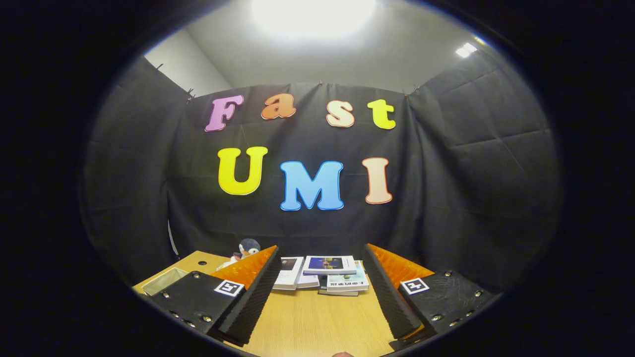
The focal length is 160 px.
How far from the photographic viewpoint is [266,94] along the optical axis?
2.958 feet

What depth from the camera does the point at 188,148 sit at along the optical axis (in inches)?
32.75

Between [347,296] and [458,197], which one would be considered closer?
[347,296]

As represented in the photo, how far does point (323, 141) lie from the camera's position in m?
0.911

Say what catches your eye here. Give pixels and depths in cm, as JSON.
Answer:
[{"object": "little plush penguin", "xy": [246, 249], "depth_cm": 62.5}]

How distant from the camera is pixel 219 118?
86.7 centimetres

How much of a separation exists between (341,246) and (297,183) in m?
0.490

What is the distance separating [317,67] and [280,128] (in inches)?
56.99

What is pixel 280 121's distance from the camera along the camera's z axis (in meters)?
0.900

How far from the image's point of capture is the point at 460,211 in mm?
564

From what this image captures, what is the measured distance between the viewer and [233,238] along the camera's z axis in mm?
847

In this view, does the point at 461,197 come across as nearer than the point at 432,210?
Yes

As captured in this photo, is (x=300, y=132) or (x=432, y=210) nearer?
(x=432, y=210)

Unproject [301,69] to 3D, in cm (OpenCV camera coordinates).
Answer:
(-25.3, -168.4, 155.1)

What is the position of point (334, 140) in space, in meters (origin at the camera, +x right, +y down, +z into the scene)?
(0.071, -0.299, 0.915)

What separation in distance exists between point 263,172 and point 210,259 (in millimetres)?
706

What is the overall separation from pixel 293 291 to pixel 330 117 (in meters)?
1.067

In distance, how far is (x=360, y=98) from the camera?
93.5 centimetres
